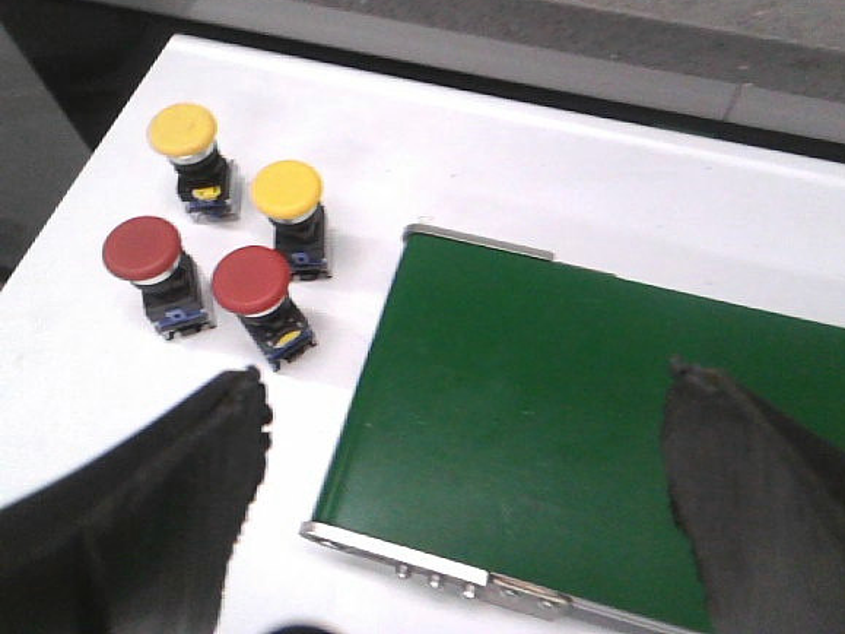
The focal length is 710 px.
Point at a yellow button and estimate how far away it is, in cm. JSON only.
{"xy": [286, 187], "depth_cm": 38.2}
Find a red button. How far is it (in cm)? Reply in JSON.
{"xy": [143, 246], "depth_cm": 36.1}
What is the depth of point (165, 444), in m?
0.09
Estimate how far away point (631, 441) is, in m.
0.32
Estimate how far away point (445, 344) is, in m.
0.34
